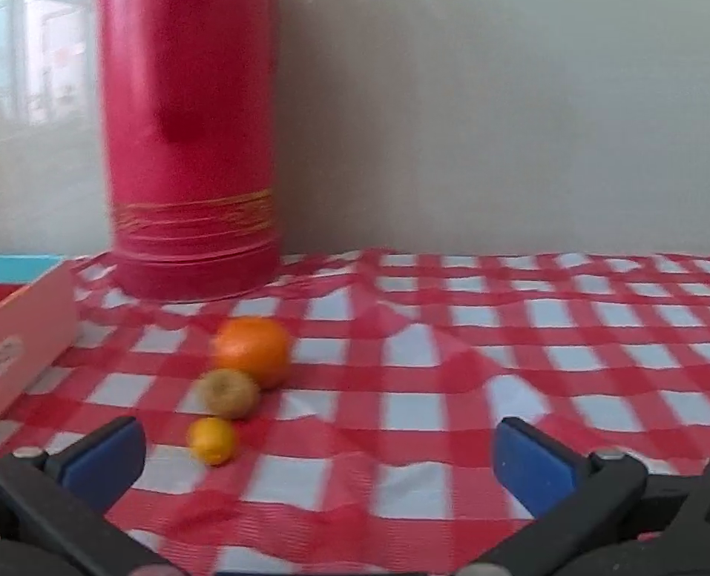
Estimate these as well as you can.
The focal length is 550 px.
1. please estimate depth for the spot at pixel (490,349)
12.9 inches
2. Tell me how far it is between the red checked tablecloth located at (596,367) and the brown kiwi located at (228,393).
8.2 inches
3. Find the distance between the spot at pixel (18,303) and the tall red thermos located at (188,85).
7.1 inches
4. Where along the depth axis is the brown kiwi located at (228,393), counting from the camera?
9.9 inches
